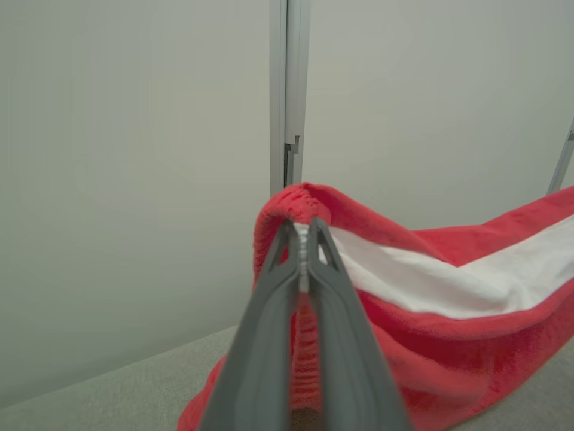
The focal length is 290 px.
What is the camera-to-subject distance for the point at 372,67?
55.7cm

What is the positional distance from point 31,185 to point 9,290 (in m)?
0.174

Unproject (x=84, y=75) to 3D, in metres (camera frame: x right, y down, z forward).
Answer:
(-0.267, -0.186, 0.394)

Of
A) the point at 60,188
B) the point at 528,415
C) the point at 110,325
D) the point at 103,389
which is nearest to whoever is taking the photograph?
the point at 528,415

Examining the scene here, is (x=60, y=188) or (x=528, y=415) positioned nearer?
(x=528, y=415)

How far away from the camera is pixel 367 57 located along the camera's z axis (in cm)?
54.4

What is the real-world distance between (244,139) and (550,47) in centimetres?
84.9

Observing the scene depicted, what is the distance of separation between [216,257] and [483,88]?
0.759 metres

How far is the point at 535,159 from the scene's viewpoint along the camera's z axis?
88.3 centimetres

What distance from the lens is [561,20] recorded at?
657 millimetres

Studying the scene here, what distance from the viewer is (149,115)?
446 mm

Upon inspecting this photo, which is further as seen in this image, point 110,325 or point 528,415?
point 110,325

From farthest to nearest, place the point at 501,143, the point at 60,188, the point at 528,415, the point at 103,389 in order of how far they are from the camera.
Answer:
1. the point at 501,143
2. the point at 60,188
3. the point at 103,389
4. the point at 528,415

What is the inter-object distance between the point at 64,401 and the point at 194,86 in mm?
407

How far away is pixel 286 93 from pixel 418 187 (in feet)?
1.410

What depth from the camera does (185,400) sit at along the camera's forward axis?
0.825ft

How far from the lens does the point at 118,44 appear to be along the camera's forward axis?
1.292 feet

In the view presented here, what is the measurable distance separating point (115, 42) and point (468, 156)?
0.822 metres

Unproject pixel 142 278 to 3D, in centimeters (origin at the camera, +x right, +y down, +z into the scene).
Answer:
(-25.5, 11.0, 54.4)

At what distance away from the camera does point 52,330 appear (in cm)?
51.8

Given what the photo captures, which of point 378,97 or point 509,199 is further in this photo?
point 509,199

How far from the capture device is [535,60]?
694mm

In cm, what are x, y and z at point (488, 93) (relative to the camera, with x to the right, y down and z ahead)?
(52.1, -31.6, 70.0)
